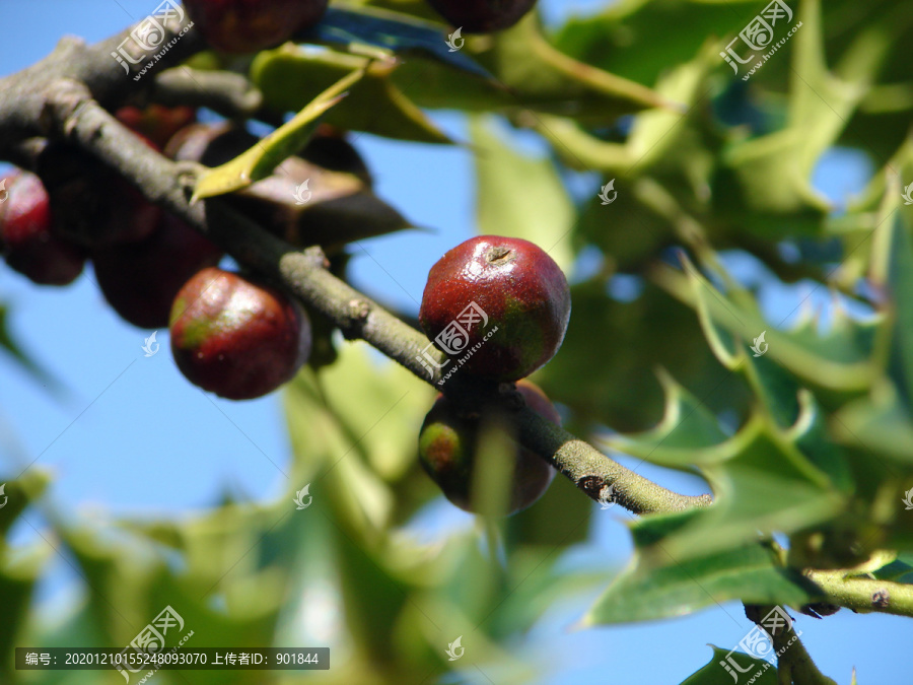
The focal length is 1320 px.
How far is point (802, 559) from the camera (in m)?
0.090
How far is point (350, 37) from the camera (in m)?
0.118
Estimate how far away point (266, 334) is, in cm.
11.0
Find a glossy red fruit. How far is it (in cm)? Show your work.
Pixel: (496, 306)
Edge pixels: (425, 286), (565, 329)
Apparent size = sqrt((565 - 425)^2 + (329 - 286)^2) = 146 px
Actual size ≈ 1.1 cm
Depth = focal length * actual size / apparent size = 1320 * 1.1 / 146 = 9.9 cm
